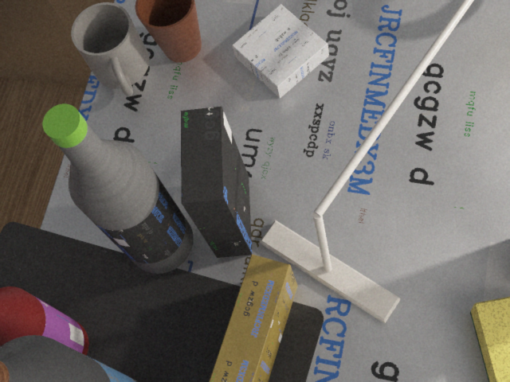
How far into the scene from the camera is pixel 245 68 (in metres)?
0.939

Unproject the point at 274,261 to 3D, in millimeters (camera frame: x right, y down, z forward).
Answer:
(19, 69, 756)

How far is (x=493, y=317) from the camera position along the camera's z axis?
0.753 m

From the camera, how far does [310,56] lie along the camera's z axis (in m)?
0.900

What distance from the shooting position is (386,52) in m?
0.919

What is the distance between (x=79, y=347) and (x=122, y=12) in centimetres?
39.1

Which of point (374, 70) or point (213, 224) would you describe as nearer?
point (213, 224)

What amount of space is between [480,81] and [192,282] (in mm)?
403

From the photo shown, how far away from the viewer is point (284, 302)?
771 millimetres

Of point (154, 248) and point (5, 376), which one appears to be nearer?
point (5, 376)

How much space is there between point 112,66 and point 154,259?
0.237 metres

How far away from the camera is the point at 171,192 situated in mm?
891

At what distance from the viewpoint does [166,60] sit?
3.149 feet

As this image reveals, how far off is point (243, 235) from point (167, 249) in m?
0.081

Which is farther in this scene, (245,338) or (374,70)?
(374,70)

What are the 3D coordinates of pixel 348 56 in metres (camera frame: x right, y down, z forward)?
(0.113, -0.162, 0.924)

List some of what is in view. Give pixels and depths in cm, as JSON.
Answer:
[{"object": "bottle", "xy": [120, 193], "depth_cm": 67.1}, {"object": "box", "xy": [280, 50], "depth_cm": 90.8}]

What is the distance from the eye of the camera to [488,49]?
35.47 inches
